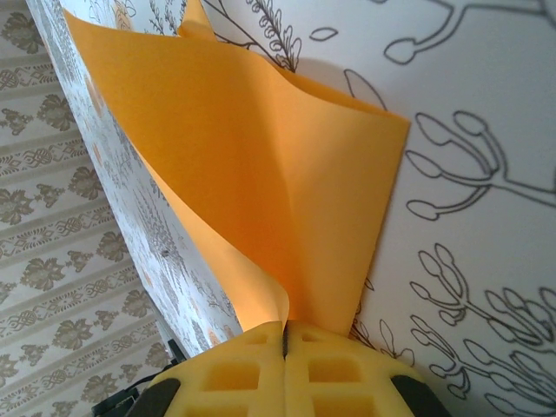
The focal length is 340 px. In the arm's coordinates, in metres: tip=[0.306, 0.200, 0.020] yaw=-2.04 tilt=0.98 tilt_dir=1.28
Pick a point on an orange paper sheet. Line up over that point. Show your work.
Orange paper sheet: at (273, 165)
Spot straight below the gripper: (313, 320)
Error right in the image ~ -0.011 m
Error up in the image ~ 0.047 m
Image right, in the arm's axes = (cos(yaw), sin(yaw)) = (cos(-2.04), sin(-2.04)) = (-0.452, -0.892)
Image up, in the arm's axes = (-sin(yaw), cos(yaw)) = (0.892, -0.452)
Move = error right * image right + error up * image up = -0.011 * (-0.452, -0.892) + 0.047 * (0.892, -0.452) = (0.047, -0.011) m
Target = tip + move = (0.306, 0.200) + (0.047, -0.011) = (0.353, 0.189) m
Length of the move = sqrt(0.047**2 + (-0.011)**2) = 0.048 m
Already lined up (within 0.02 m)? 0.048 >= 0.02, so no
